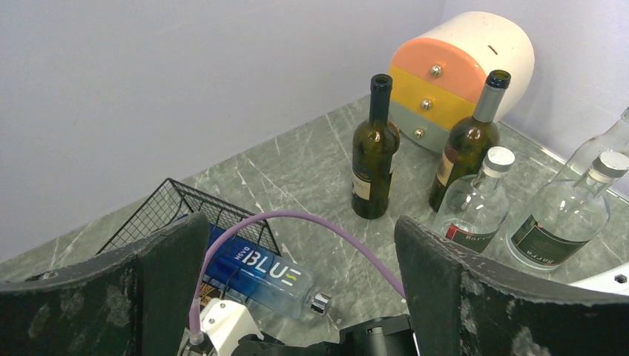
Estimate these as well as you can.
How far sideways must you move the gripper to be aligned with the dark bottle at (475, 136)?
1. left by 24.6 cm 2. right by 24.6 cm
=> 2
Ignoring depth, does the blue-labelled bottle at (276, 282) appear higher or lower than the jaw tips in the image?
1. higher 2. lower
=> 2
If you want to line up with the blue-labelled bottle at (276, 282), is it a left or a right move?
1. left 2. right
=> 1
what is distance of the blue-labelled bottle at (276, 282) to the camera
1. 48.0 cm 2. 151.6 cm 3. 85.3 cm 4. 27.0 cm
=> 1
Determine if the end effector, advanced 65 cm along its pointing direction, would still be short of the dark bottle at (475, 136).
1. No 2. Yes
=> 1
